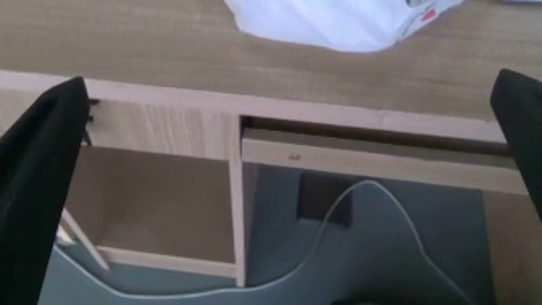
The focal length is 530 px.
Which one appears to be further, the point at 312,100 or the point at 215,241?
the point at 215,241

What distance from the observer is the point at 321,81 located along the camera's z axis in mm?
444

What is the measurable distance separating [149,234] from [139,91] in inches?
22.95

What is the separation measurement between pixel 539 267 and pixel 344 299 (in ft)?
1.129

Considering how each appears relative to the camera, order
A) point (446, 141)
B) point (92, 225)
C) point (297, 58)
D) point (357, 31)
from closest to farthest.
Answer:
point (357, 31), point (297, 58), point (446, 141), point (92, 225)

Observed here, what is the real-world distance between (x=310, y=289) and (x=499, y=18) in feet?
2.303

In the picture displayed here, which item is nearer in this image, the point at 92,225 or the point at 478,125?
the point at 478,125

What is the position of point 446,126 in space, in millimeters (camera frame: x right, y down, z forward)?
(141, -21, 441)

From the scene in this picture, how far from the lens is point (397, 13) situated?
1.254 feet

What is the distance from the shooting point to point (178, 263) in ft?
3.269

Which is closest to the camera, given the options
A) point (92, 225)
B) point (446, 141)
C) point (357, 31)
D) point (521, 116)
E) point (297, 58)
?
point (521, 116)

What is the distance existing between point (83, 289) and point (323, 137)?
0.727 meters

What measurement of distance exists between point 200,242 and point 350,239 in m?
0.319

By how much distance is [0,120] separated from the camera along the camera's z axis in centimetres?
53.0

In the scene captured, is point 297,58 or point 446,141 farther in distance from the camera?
point 446,141

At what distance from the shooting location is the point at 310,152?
535mm

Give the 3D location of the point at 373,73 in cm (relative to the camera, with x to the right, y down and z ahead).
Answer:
(8.6, -6.6, 45.2)

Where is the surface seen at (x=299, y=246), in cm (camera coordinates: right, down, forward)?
(5.6, 18.7, 109.6)

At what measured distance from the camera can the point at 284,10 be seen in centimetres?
41.8

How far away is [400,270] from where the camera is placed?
3.562 ft

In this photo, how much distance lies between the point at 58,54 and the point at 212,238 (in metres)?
0.590

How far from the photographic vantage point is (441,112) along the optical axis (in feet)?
1.429

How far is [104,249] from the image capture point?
96.9 cm
